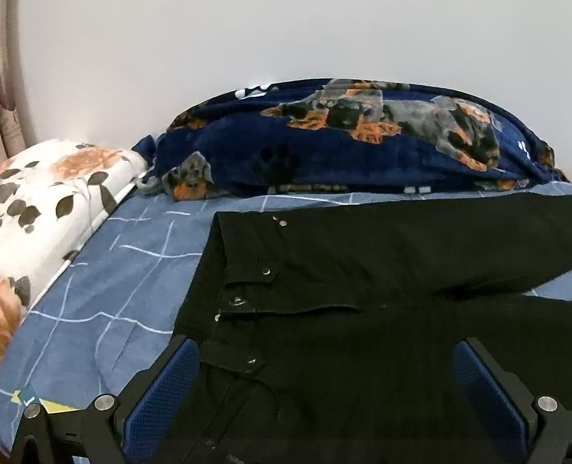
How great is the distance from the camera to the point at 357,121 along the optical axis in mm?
471

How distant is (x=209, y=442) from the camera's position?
17.9 centimetres

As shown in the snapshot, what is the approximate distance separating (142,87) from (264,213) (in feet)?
1.615

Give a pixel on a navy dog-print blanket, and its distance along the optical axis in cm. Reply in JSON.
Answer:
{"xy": [348, 144], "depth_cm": 45.8}

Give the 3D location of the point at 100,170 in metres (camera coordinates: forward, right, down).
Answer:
(0.541, -0.396, -0.134)

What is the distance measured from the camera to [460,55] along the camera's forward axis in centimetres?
48.4

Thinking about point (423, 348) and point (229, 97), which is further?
point (229, 97)

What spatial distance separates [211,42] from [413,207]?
540mm

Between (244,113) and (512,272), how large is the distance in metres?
0.513

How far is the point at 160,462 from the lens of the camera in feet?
0.525

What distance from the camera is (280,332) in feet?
0.876

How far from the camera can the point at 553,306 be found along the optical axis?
0.235m

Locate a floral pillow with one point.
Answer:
(6, 237)

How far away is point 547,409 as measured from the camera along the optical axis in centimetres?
4.9

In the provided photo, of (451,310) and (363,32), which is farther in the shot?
(363,32)

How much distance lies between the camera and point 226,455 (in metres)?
0.171

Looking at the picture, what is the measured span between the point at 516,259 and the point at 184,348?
1.282 feet

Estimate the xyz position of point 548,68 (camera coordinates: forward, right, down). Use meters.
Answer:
(0.429, 0.607, -0.418)

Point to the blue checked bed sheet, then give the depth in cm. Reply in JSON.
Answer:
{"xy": [94, 305], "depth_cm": 32.4}
